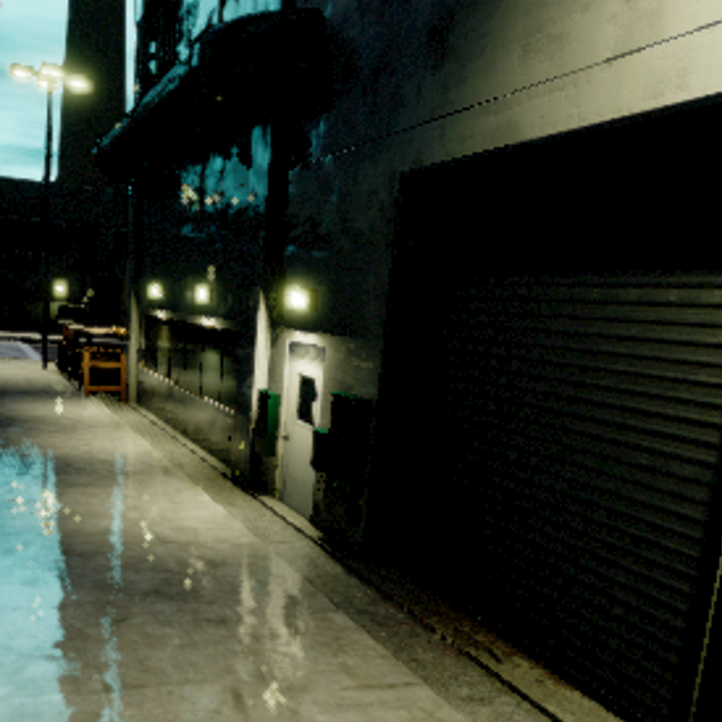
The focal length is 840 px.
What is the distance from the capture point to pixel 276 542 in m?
10.8

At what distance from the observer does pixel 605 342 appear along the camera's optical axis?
7.09 m

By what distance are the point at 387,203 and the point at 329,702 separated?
6003 millimetres

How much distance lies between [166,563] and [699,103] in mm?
6597

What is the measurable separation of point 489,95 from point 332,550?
5498mm

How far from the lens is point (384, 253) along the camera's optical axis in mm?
10128

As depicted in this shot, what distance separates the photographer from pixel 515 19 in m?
8.12

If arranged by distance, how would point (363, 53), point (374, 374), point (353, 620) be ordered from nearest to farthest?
1. point (353, 620)
2. point (374, 374)
3. point (363, 53)

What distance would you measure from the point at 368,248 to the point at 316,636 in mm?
4992

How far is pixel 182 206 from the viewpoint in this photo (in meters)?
19.3

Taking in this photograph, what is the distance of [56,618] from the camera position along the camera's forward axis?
7.12 m

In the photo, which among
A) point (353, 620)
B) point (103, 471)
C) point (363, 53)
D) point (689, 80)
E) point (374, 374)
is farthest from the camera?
point (103, 471)

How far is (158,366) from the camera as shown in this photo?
2154cm

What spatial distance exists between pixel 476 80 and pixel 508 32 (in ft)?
1.76

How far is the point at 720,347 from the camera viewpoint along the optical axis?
19.9ft

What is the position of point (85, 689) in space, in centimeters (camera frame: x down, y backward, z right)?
(244, -582, -205)

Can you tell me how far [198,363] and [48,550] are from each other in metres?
9.16

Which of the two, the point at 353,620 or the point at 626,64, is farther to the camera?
the point at 353,620

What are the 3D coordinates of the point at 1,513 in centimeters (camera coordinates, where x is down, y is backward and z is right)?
(198, -1040, -465)

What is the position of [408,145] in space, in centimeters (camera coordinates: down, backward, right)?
(-229, -979, 48)

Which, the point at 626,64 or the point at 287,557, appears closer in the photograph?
the point at 626,64

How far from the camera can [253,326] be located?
13.7m
